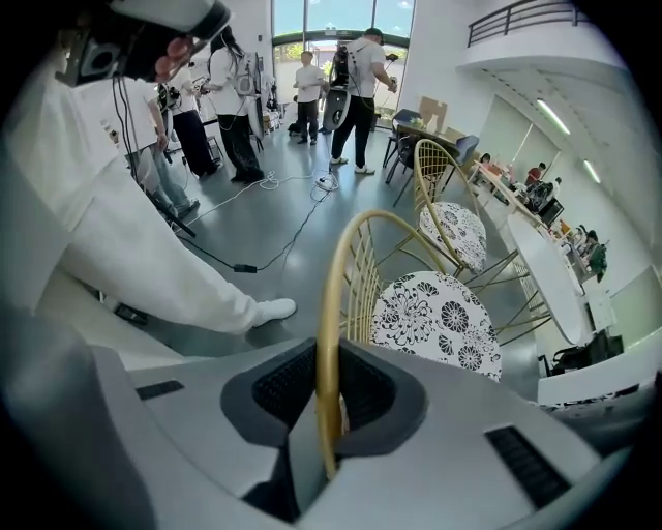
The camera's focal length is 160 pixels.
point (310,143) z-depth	91.3 inches
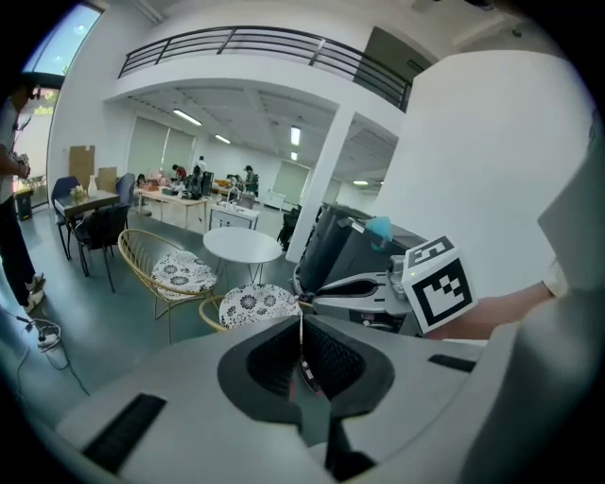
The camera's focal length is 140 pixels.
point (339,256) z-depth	36.0 inches
